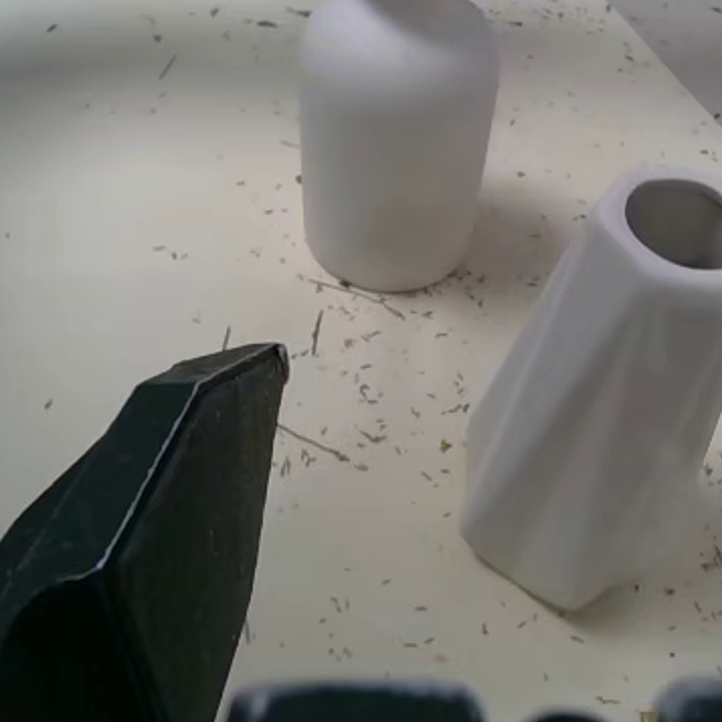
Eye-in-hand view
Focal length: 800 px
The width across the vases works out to 5.6 centimeters.
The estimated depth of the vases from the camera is 19.0 centimeters.
